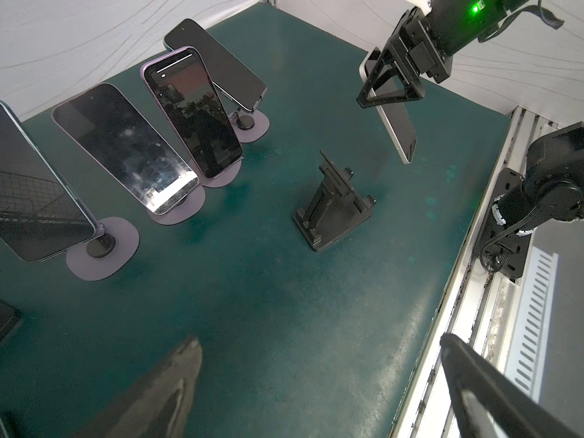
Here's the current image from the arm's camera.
(1) Would rotating the camera to the left push the silver phone near 393,113 further from the centre of view?
[a] no
[b] yes
Solution: [b] yes
(2) Scanning the photo from its right edge to its left, does the centre come after or before the silver phone near 393,113?
[a] after
[b] before
Solution: [a] after
